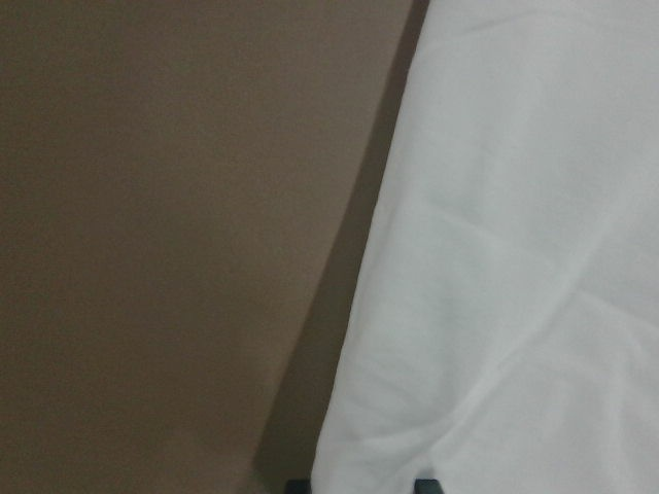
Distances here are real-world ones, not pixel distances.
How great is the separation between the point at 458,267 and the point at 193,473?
114 mm

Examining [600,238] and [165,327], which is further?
[600,238]

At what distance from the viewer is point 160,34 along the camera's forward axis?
156 millimetres

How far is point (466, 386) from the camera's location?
169 mm

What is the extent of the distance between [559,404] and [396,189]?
4.02 inches

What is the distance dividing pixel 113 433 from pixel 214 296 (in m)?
0.051

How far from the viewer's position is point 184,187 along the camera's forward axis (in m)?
0.156

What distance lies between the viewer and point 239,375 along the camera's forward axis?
15.7 cm

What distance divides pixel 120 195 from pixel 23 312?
45mm

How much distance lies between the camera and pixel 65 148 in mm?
148

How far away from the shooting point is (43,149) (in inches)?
5.78

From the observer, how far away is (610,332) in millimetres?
187

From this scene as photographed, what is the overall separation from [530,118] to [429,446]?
0.128m

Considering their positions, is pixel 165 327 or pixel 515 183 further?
pixel 515 183

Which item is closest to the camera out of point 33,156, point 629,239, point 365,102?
point 33,156

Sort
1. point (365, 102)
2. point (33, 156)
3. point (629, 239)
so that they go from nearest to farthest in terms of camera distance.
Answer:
point (33, 156) → point (365, 102) → point (629, 239)

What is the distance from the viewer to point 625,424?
18.6 cm

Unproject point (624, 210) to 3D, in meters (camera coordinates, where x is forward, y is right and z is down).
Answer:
(0.193, 0.119, -0.016)

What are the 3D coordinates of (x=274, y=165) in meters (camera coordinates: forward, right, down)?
(0.163, -0.019, -0.029)

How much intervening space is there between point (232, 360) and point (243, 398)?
0.043 ft

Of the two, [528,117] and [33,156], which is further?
[528,117]

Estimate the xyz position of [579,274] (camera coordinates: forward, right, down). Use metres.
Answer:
(0.187, 0.097, 0.010)

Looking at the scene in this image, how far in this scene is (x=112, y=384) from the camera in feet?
0.485
